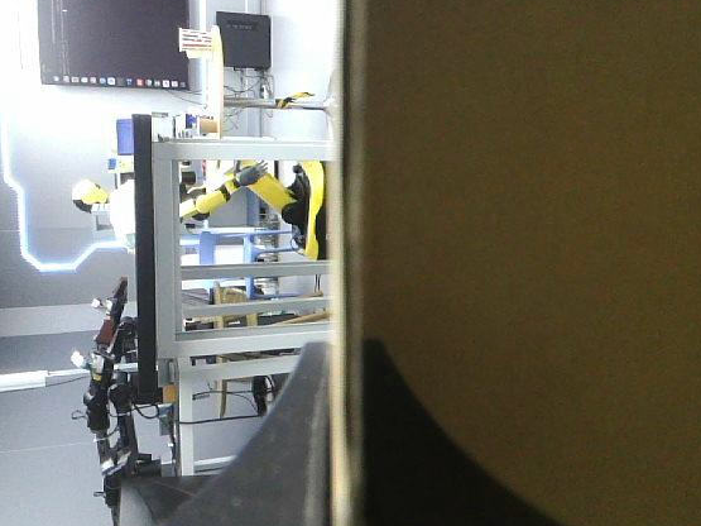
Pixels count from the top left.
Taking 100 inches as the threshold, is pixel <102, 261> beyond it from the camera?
Yes.
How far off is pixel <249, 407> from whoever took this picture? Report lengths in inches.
102.2
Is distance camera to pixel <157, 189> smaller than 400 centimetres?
Yes.
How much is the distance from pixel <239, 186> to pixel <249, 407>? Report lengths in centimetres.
138.4
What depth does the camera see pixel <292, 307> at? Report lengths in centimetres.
296.8
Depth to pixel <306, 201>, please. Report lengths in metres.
3.581
